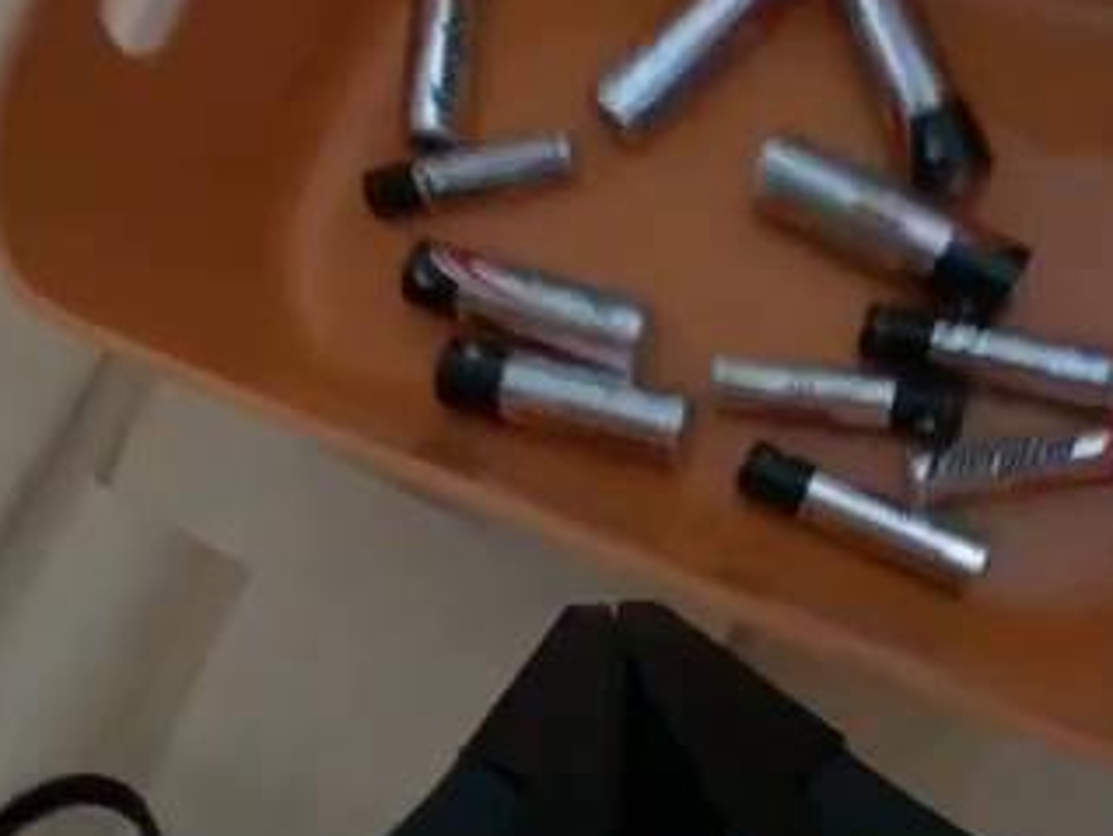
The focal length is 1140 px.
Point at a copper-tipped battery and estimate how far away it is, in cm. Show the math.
Pixel: (785, 484)
Edge pixels: (742, 464), (985, 572)
Size in the image = √((985 - 742)² + (572 - 464)²) = 266 px
True size ≈ 4.4 cm
Depth = focal length × true size / size in the image = 1140 × 4.4 / 266 = 18.9 cm
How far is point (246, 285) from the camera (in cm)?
23.5
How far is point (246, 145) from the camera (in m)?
0.228
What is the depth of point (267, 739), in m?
0.231
